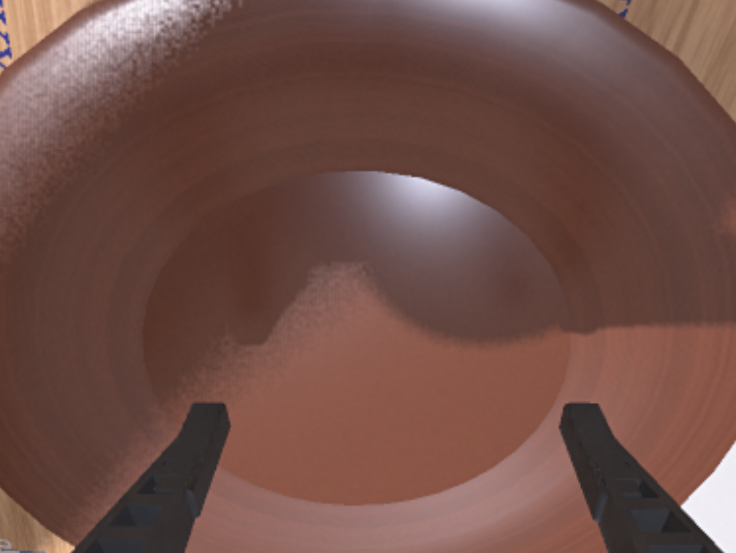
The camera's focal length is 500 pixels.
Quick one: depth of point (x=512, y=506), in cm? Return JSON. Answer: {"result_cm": 20.7}
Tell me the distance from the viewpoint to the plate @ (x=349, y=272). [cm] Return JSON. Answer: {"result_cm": 15.5}
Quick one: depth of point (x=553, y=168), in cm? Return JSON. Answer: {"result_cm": 13.1}
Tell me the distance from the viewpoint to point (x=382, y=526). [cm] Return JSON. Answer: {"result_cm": 21.8}
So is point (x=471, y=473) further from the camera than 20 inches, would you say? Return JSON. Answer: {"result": false}
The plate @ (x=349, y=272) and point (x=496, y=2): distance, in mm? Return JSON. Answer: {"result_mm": 85}
